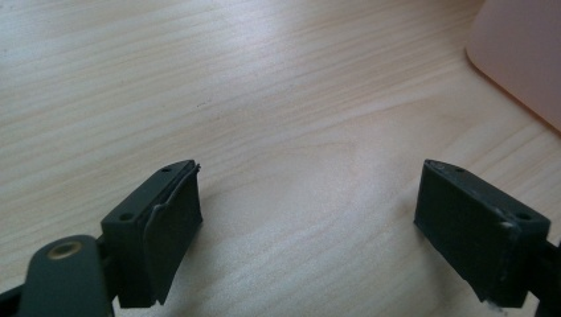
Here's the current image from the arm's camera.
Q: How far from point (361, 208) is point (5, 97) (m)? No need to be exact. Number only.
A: 0.16
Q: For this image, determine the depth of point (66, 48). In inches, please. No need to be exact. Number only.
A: 6
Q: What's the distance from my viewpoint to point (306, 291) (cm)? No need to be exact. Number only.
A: 9
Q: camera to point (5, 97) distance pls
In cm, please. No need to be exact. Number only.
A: 13
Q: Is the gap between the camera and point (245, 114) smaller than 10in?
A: yes
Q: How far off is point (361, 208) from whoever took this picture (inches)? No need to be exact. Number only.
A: 4
